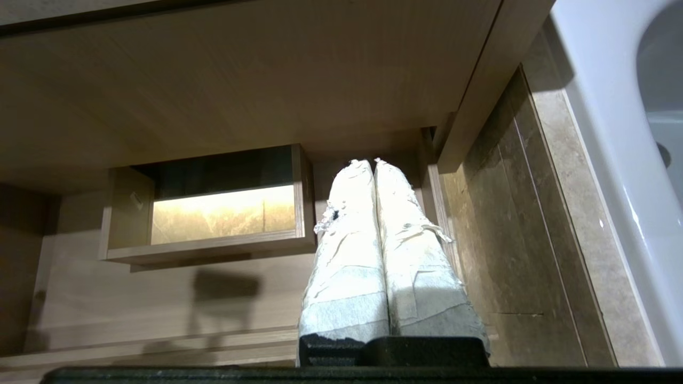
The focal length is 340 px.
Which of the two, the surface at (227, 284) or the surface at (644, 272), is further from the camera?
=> the surface at (227, 284)
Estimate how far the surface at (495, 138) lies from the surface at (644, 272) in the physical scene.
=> 12 inches
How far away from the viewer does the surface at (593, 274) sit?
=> 16 inches
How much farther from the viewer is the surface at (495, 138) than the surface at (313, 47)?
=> 9 inches
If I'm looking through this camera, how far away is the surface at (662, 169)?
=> 17 inches
